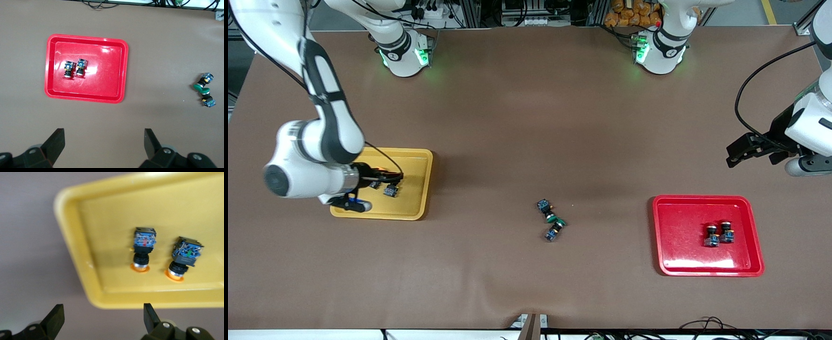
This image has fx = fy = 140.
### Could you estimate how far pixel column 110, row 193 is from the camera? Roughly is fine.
about 219 millimetres

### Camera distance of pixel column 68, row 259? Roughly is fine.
about 303 millimetres

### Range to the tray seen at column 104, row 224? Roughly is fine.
about 254 millimetres

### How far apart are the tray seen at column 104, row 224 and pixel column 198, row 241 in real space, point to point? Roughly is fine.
about 174 millimetres

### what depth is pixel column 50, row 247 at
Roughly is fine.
about 293 millimetres

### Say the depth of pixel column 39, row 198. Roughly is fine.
about 242 millimetres

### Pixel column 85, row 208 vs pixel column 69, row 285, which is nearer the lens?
pixel column 85, row 208

